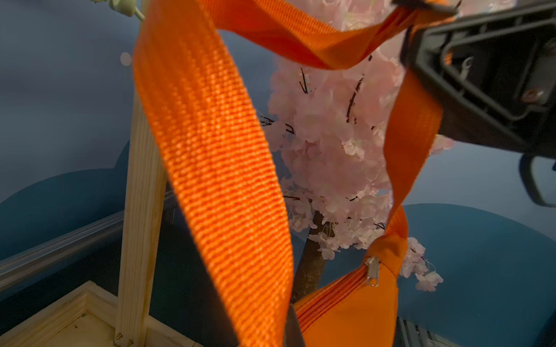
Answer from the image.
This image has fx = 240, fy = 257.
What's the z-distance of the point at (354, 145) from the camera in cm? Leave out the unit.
27.8
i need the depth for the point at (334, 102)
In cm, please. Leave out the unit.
25.9
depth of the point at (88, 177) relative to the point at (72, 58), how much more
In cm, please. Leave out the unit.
9.5
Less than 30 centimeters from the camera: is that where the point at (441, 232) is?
No
